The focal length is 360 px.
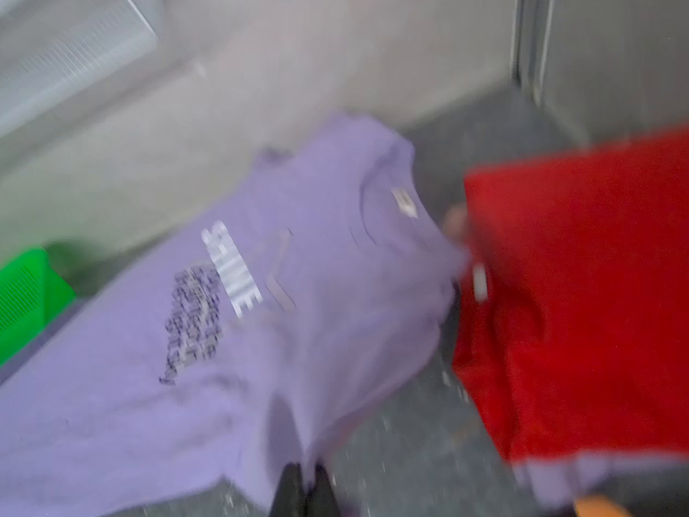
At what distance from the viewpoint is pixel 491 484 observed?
1.094 ft

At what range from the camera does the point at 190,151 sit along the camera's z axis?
1.935 ft

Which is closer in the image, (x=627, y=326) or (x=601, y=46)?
(x=627, y=326)

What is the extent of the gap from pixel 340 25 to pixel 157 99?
281 mm

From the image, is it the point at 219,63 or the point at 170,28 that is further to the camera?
the point at 219,63

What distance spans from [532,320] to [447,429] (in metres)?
0.140

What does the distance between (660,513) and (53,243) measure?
0.912 meters

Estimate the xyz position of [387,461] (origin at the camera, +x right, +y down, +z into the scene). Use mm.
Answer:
(41, 192, 365)

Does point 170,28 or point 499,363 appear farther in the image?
point 170,28

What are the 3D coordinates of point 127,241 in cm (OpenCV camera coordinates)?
(-43.7, -3.2, 69.1)

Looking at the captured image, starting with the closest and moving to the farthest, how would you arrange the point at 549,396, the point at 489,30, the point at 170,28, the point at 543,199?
the point at 549,396 < the point at 543,199 < the point at 170,28 < the point at 489,30

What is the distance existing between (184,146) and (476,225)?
46.7 cm

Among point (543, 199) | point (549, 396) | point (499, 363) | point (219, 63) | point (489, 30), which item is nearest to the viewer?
point (549, 396)

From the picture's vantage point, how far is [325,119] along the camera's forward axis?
60.6 centimetres

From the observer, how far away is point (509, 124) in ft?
1.787

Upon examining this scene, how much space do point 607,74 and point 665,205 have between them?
256mm

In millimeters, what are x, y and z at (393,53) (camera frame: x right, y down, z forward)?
(68, -281, 557)

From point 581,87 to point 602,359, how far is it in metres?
0.401

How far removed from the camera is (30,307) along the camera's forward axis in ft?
2.104

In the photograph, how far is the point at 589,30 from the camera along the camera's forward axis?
0.487m

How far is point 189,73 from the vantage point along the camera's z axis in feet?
1.659

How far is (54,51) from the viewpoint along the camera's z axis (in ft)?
1.432

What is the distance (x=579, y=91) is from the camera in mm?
539
